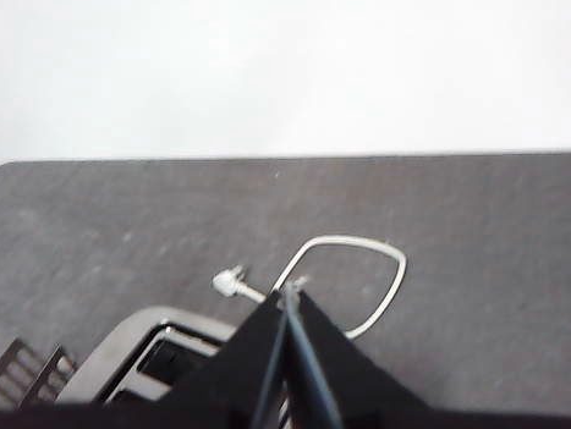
the point at x=243, y=293 camera range: 75.4 cm
the point at x=373, y=298 farther than the toaster at x=160, y=347 by: 20.2 cm
the point at x=56, y=273 depth (from camera): 88.0 cm
direct distance the toaster at x=160, y=347–the point at x=373, y=298: 30.1 cm
